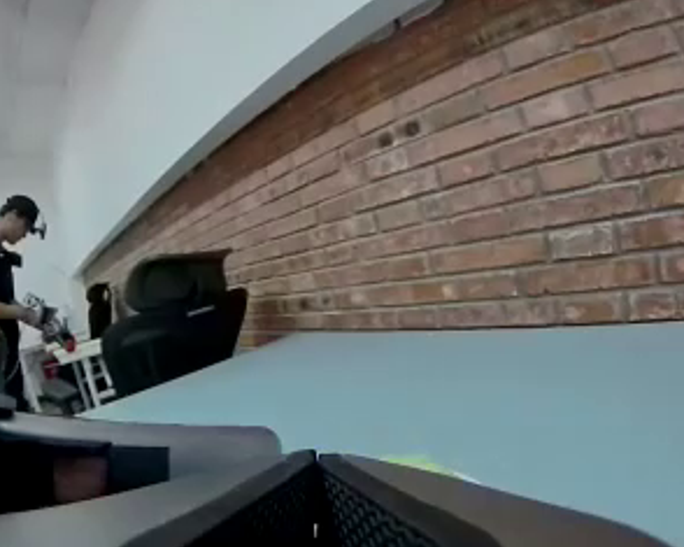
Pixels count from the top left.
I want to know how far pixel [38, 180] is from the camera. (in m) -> 3.308 meters or so.
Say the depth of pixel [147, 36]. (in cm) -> Close to 118.1 centimeters.
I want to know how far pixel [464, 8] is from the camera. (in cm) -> Close to 57.1 centimeters.
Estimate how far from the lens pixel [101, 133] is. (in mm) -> I'd estimate 1771 millimeters.
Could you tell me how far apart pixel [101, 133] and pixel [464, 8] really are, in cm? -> That's roughly 209.9 centimeters.
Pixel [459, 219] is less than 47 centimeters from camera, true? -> nope
